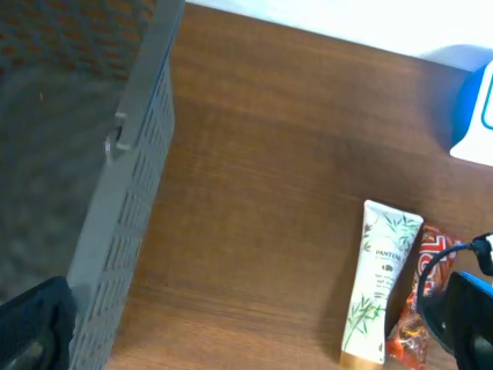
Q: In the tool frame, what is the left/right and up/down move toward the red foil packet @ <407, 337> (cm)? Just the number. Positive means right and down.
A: 17.5, 31.4
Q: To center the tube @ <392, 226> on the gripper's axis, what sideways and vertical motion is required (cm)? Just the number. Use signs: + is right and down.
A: 16.9, 21.6
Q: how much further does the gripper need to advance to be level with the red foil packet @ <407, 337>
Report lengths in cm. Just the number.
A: 24.2
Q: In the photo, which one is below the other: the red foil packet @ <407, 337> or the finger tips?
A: the red foil packet @ <407, 337>
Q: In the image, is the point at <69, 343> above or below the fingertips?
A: below
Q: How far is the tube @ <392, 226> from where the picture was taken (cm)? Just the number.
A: 48.8
